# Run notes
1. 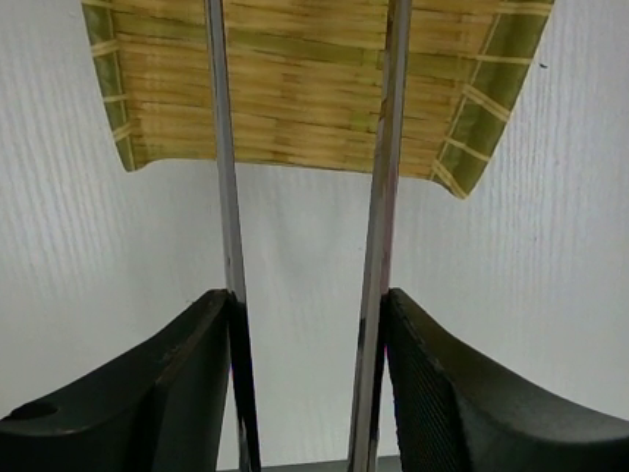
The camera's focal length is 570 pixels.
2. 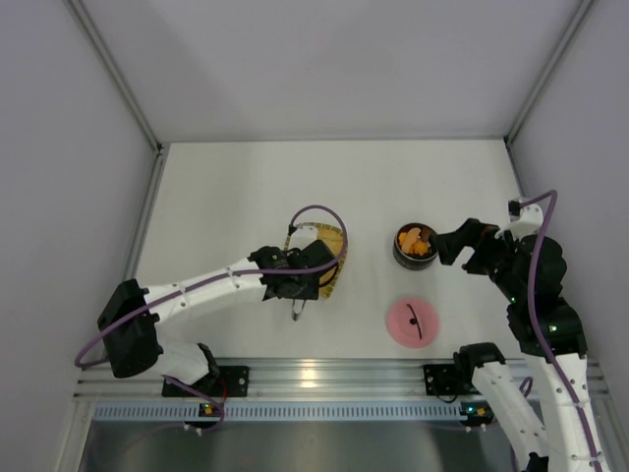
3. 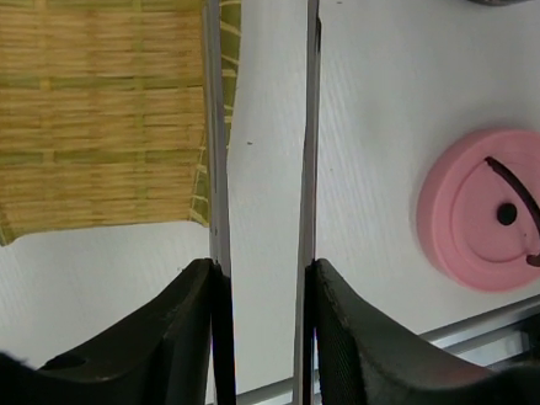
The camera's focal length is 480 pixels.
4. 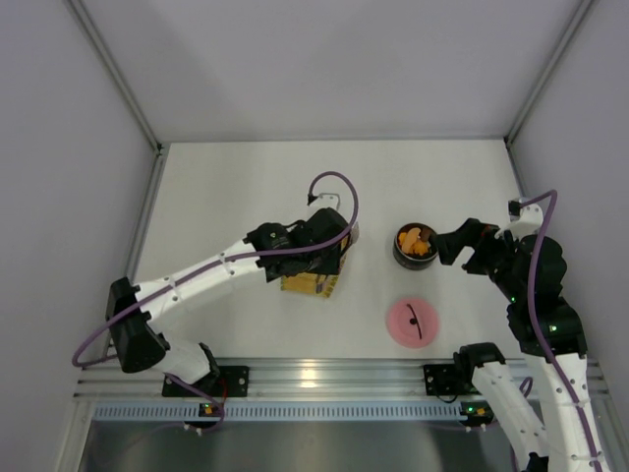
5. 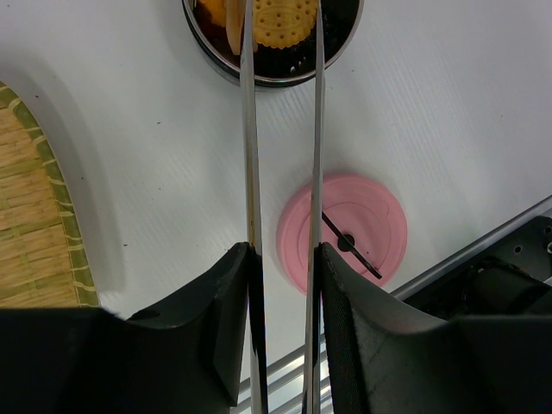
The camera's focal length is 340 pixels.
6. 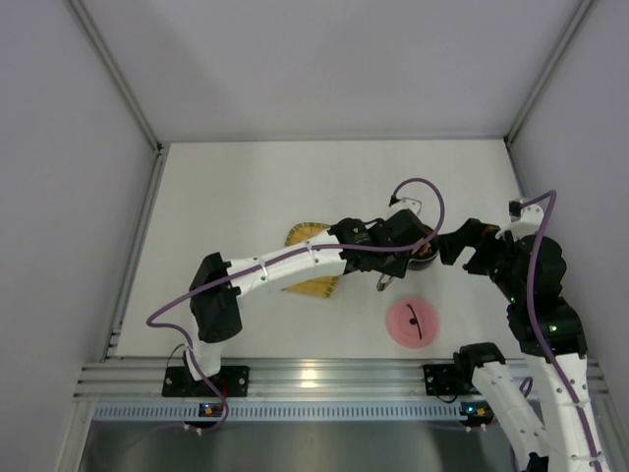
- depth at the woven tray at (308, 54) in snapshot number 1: 8 inches.
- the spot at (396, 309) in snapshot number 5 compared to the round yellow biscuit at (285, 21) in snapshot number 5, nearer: The spot at (396, 309) in snapshot number 5.
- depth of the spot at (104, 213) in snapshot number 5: 11 inches.
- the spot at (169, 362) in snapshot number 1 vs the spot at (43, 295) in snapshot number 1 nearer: The spot at (169, 362) in snapshot number 1.
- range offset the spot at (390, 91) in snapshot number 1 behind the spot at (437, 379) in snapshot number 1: 4 inches.
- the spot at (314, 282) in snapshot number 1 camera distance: 10 inches.
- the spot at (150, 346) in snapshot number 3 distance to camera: 3 inches.
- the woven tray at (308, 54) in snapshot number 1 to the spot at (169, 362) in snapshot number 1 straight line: 5 inches.
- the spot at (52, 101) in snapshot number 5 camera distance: 10 inches.
